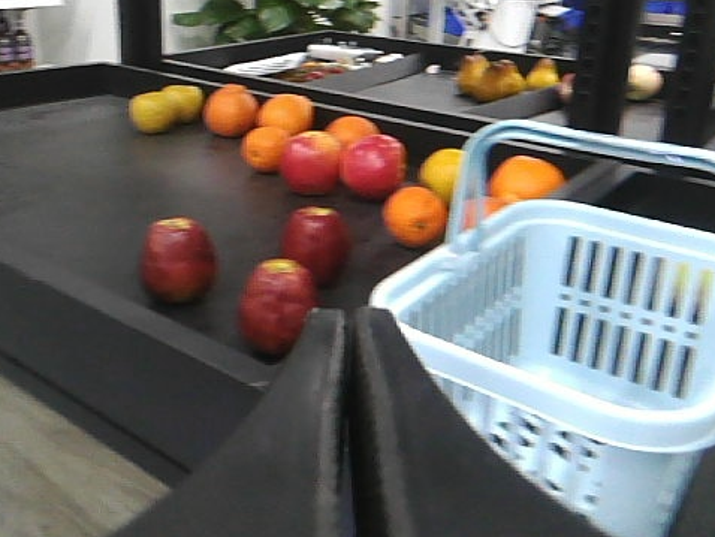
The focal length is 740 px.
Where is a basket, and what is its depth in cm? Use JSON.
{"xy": [593, 335], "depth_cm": 61.2}
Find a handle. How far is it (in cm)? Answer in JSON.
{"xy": [652, 153], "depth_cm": 42.5}
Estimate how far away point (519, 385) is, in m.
0.357
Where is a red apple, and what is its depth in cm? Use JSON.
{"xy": [177, 268], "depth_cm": 71.2}
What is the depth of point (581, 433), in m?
0.342
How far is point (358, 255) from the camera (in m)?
0.873
